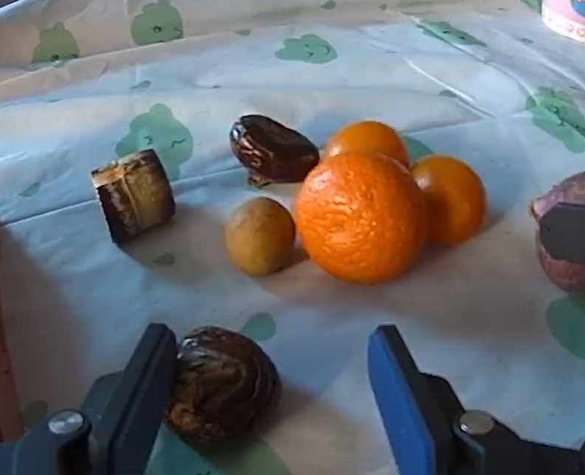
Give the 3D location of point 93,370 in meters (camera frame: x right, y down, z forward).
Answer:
(-0.068, 0.047, 0.141)

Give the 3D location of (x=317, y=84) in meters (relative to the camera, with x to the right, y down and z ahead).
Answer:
(0.016, -0.096, 0.274)

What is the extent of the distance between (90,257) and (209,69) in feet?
0.593

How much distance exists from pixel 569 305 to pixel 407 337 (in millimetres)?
68

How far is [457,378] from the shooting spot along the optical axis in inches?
5.28

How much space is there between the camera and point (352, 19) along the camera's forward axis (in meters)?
0.358

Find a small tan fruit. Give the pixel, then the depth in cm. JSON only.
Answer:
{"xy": [259, 235], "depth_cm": 15.8}

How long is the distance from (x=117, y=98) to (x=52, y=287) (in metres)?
0.150

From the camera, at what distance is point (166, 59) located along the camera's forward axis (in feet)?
1.047

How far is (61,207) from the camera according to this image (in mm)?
203

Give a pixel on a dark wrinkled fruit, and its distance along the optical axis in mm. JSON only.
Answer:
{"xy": [222, 385], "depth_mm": 115}

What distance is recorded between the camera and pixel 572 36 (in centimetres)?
34.9

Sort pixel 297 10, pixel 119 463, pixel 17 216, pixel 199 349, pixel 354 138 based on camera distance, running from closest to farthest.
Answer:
1. pixel 119 463
2. pixel 199 349
3. pixel 354 138
4. pixel 17 216
5. pixel 297 10

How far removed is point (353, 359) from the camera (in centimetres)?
14.2

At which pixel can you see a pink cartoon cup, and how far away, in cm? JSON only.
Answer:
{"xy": [582, 0], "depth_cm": 31.7}

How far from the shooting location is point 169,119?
0.818 feet

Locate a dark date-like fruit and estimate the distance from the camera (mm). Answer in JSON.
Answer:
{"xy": [273, 157], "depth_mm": 188}

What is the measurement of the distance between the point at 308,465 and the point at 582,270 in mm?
109

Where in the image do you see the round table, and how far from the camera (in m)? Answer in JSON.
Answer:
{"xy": [358, 48], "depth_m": 0.315}

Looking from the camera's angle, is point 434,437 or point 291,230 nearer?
point 434,437

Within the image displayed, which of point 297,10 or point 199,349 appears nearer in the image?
point 199,349

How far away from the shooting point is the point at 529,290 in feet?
0.512
